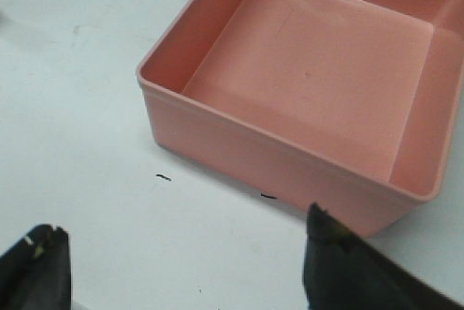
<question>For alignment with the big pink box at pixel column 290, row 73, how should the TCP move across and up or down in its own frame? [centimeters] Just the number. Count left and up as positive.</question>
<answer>-11.9, -4.9</answer>
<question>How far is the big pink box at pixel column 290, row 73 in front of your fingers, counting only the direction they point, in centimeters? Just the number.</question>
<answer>39.2</answer>
